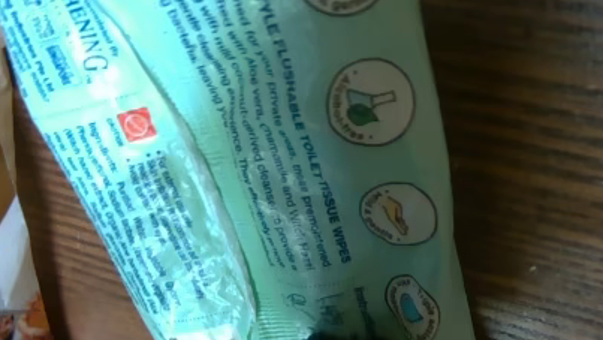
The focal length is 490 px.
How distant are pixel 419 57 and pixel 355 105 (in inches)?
0.46

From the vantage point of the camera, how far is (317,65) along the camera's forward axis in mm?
70

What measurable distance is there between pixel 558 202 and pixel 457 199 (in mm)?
20

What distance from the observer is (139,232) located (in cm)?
9.2

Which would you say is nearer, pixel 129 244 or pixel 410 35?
pixel 410 35

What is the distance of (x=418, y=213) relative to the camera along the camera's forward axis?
0.078 meters

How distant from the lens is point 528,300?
0.096m

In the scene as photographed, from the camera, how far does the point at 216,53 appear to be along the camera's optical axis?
0.074m

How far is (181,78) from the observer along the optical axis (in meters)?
0.077

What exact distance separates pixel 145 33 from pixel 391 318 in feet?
0.202

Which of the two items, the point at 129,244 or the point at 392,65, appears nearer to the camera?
the point at 392,65

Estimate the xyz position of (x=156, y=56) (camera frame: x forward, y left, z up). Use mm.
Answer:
(77, 21, 17)

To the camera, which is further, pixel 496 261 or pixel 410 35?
pixel 496 261

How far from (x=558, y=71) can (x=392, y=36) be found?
0.037m

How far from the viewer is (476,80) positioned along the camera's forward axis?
3.50 inches

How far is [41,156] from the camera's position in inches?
5.23

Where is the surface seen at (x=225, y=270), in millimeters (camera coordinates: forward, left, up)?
(92, 14, -19)

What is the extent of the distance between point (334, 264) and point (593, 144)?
53 millimetres

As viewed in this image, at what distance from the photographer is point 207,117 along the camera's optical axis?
0.262 ft

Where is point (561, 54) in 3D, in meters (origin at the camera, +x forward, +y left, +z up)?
(0.082, -0.047, 0.021)
